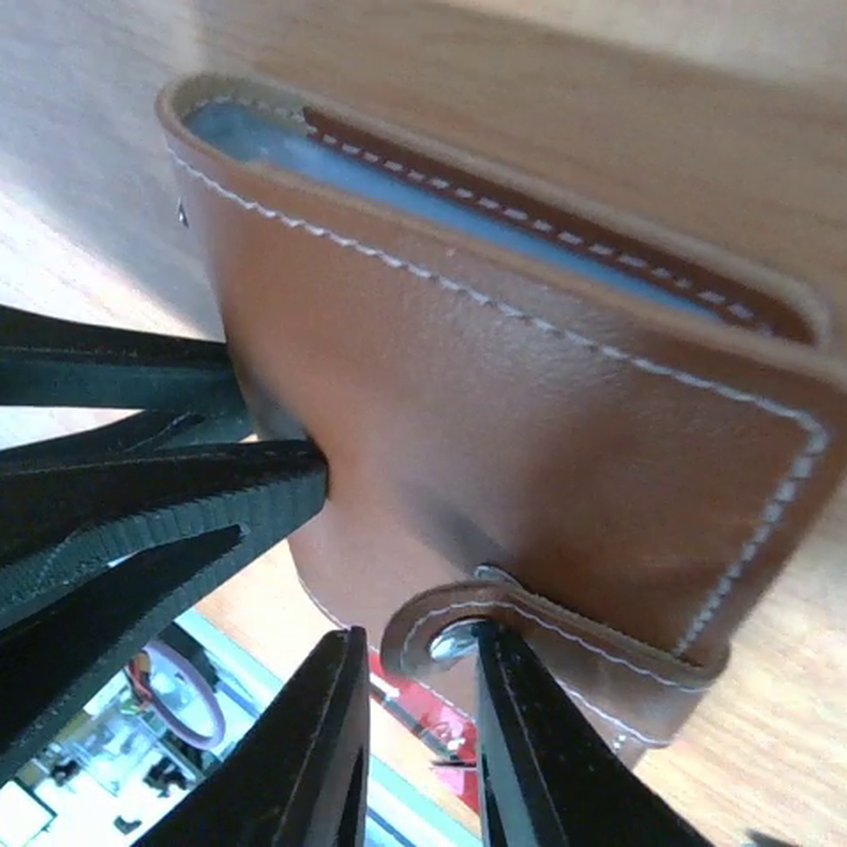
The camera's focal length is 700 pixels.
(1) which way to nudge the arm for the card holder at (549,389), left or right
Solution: right
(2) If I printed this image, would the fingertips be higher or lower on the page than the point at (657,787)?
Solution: higher
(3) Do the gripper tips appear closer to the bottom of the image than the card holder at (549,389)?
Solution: yes
